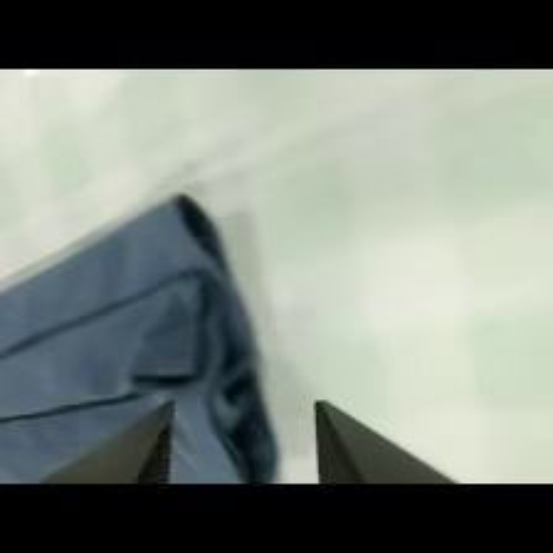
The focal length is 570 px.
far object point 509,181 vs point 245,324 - point 245,324
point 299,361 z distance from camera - 281 millimeters
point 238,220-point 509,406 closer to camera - point 509,406
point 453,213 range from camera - 218 millimeters
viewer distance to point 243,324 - 297 millimeters
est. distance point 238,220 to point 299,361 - 76 millimeters
